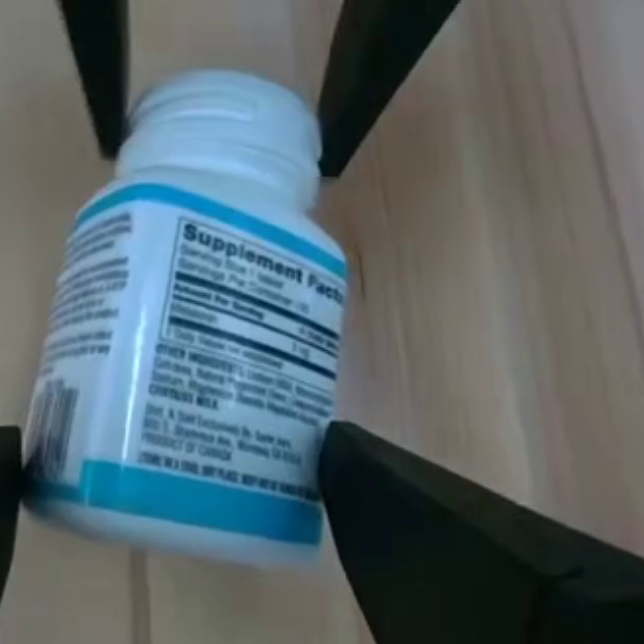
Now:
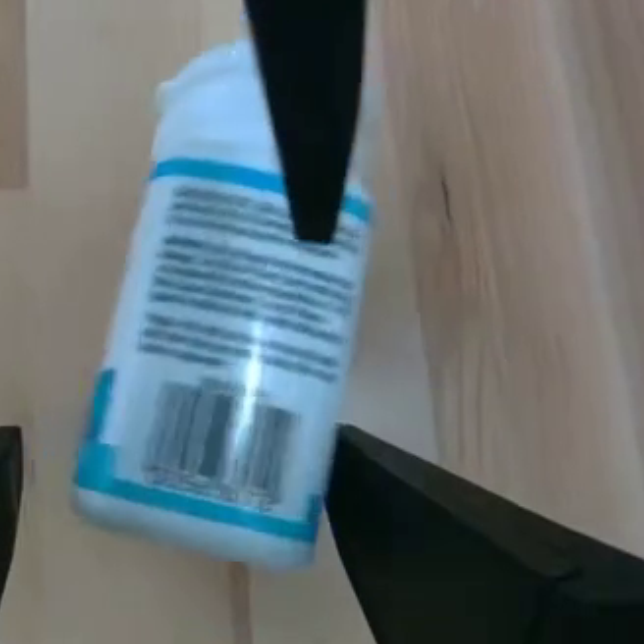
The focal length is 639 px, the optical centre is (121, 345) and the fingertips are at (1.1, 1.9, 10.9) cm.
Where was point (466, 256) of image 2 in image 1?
[379, 329]
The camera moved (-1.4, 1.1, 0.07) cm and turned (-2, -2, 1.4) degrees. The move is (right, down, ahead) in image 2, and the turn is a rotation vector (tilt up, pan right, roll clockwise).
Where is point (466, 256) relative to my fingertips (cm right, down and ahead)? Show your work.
In image 1: (379, 329)
Lens distortion: small
Corrected for the turn = (379, 329) rotated by (2, 2, -1.4) degrees = (405, 300)
Parallax in x = 405 - 466 = -61 px
Pixels from centre = 405 - 121 = 284 px
Depth = (focal length · move right - pixels from centre · move ahead) / parallax = (639 · (-1.4) - 284 · 0.07) / (-61) = (-894.6 - 19.88) / (-61) = -914.48 / (-61) = 15.0 cm
Right of the camera = (x - centre x) · depth / focal length = (466 - 121) · 15.0 / 639 = 8.1 cm
Down from the camera = (y - centre y) · depth / focal length = (256 - 345) · 15.0 / 639 = -2.1 cm
From the fingertips = (right, down, depth) - fingertips = (8.1, -2.1, 15.0) - (1.1, 1.9, 10.9) = (7.0, -4.0, 4.1) cm
Between the fingers? no
